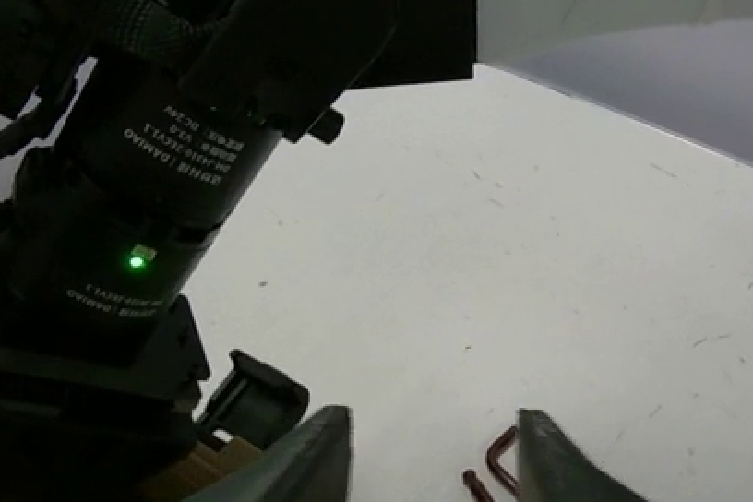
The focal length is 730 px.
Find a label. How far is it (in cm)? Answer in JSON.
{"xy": [172, 141], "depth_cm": 20.9}
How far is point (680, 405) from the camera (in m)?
0.559
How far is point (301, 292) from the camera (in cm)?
62.6
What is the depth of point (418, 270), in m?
0.641
